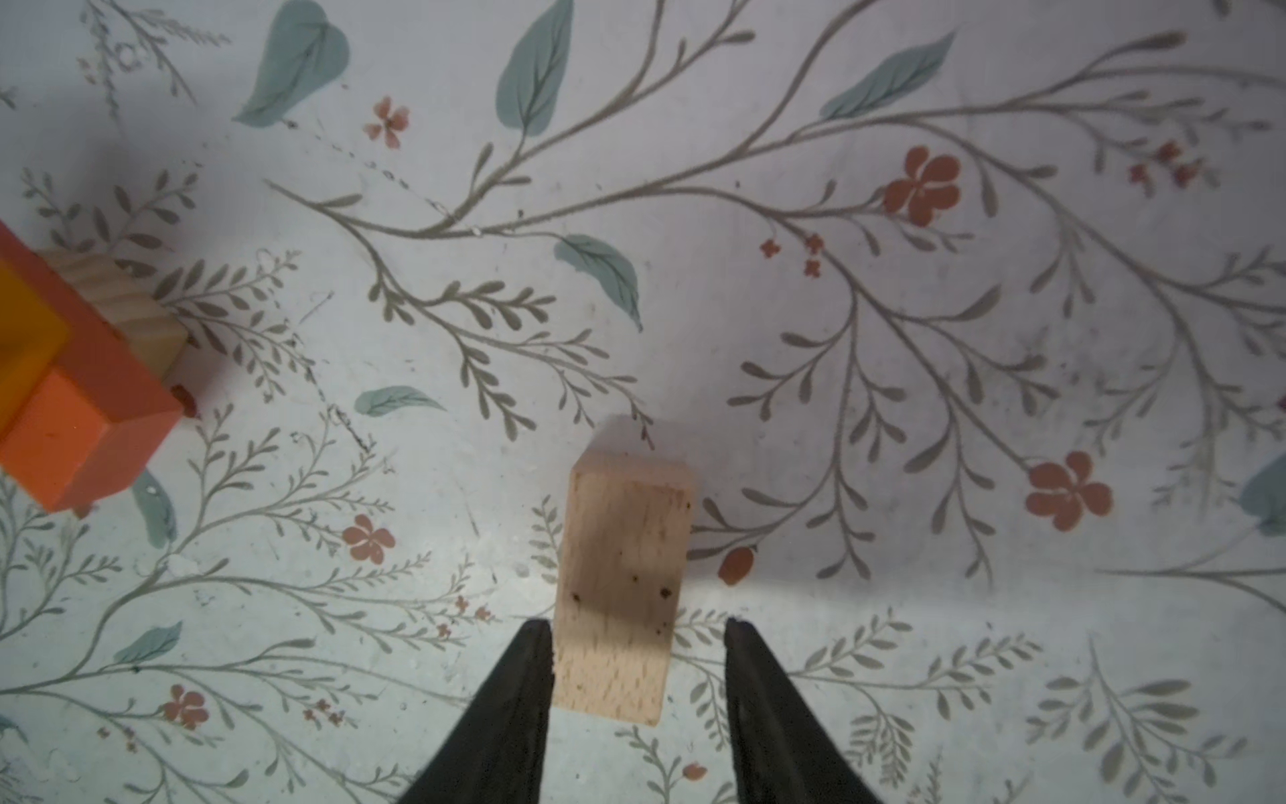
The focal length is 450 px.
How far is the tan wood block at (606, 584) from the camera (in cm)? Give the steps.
Real span ≈ 2.9 cm
Opposite edges: (558, 578), (678, 595)
Apparent span = sqrt((678 - 558)^2 + (595 - 578)^2) = 121 px
Distance from the camera = focal length * real span / apparent span = 450 * 2.9 / 121 = 10.8 cm
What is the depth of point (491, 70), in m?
0.105
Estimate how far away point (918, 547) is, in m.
0.113
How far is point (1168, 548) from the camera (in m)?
0.107
